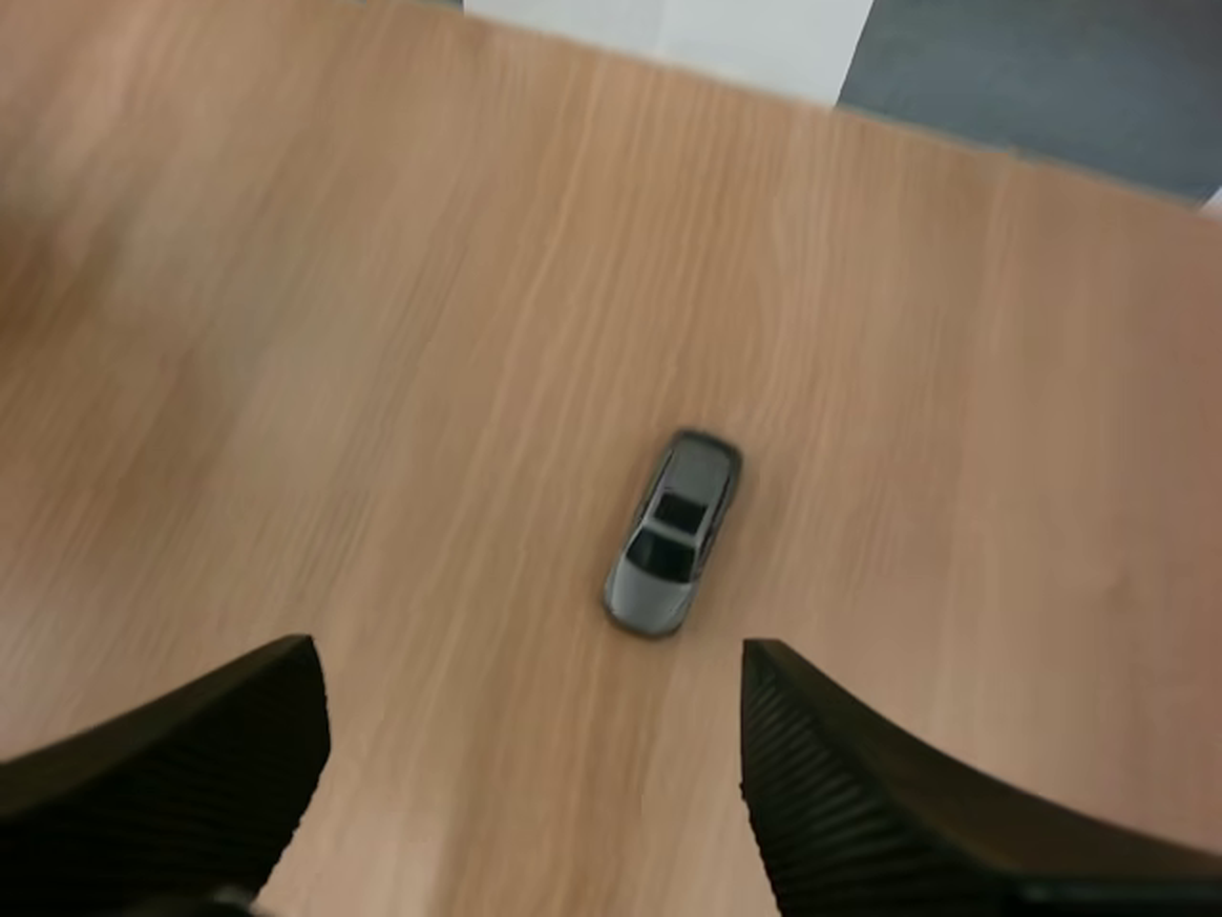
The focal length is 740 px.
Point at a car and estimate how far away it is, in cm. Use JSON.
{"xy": [680, 511], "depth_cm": 22.0}
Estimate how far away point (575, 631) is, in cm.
22.9
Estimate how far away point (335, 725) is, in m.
0.215
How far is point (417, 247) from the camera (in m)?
0.265
